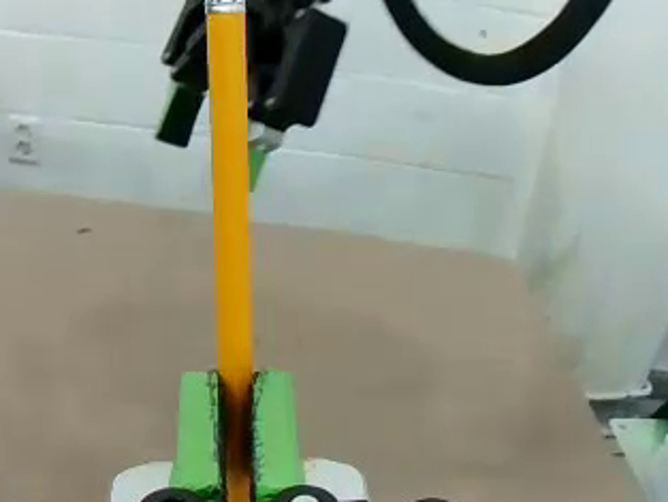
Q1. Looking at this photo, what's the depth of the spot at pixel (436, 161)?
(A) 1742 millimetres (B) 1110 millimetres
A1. A

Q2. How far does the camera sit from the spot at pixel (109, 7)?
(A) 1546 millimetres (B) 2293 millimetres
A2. A

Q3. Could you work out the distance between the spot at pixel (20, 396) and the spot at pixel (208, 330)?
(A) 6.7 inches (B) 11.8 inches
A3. A

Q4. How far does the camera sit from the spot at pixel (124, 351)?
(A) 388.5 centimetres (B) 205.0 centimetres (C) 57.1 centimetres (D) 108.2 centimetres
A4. C

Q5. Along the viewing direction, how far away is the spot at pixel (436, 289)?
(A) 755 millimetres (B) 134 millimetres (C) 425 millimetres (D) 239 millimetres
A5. A

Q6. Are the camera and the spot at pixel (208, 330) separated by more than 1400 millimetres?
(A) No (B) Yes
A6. A

